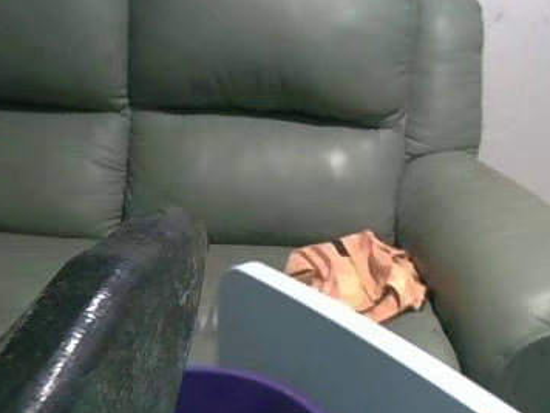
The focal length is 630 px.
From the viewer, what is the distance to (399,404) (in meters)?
0.501

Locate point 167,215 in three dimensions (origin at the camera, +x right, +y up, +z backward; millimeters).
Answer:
(-16, -1, -97)

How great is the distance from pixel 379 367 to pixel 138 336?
46.8cm

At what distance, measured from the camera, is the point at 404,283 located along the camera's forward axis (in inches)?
36.63

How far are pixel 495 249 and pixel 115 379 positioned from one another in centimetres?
86.2

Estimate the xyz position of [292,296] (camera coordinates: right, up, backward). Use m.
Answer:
(0.017, -0.084, -0.591)

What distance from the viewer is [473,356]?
79.2 centimetres

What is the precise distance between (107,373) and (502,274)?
82.6 centimetres

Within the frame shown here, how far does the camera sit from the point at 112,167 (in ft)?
3.906

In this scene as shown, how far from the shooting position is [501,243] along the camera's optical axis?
2.846 feet

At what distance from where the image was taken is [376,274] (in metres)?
0.973

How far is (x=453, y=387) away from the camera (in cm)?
47.0

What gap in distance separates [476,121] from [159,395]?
1.229m

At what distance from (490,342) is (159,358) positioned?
30.12 inches

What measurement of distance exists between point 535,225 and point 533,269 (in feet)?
0.349

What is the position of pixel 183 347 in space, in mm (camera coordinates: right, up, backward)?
(-13, -20, -92)

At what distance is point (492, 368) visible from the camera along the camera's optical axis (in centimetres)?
76.2

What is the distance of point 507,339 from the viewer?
755 millimetres
